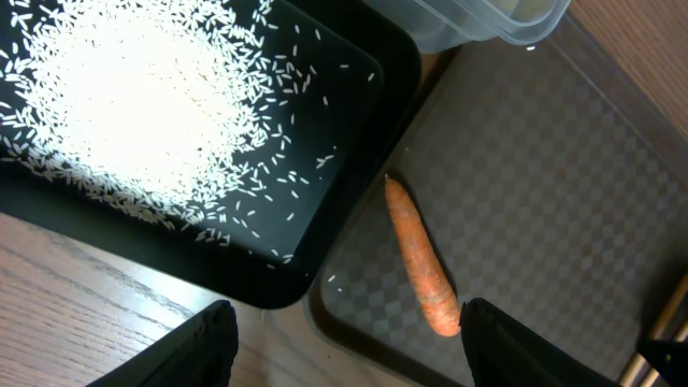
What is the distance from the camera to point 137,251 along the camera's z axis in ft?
0.688

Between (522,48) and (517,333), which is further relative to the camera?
(522,48)

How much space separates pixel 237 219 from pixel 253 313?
0.072 metres

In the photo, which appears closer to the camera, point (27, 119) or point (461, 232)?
point (27, 119)

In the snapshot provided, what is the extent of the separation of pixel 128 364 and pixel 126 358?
9.04 inches

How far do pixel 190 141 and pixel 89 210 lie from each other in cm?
7.4

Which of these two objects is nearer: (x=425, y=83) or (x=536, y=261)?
(x=425, y=83)

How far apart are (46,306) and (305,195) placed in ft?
0.595

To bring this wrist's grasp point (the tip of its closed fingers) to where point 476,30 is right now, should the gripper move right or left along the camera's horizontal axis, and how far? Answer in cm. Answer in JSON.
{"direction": "right", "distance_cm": 6.6}

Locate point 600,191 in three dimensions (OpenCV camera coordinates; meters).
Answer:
(0.224, -0.002, 0.306)

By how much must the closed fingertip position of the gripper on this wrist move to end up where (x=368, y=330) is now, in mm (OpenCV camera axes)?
(18, 75, 182)

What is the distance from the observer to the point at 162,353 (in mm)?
64

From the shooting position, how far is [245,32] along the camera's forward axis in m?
0.217

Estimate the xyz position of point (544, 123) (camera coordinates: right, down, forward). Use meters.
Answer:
(0.159, -0.057, 0.279)

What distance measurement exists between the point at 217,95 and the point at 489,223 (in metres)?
0.225

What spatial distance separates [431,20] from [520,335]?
0.208 metres

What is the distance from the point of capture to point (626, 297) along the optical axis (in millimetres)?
337

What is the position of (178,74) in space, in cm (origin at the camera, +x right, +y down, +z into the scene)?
(-10.3, -7.3, 21.3)

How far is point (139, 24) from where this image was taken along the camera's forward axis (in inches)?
8.01

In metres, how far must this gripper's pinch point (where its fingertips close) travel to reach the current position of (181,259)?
0.161

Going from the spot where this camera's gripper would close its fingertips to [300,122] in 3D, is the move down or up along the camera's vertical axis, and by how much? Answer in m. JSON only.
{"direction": "up", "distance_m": 0.082}

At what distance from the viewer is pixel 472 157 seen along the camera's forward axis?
0.884 ft

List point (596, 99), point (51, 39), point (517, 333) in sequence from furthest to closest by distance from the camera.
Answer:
point (596, 99)
point (51, 39)
point (517, 333)

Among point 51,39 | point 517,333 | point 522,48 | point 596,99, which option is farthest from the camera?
point 596,99

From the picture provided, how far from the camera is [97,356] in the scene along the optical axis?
0.236 meters

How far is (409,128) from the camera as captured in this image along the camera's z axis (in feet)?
0.829

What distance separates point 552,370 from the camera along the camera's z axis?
58mm
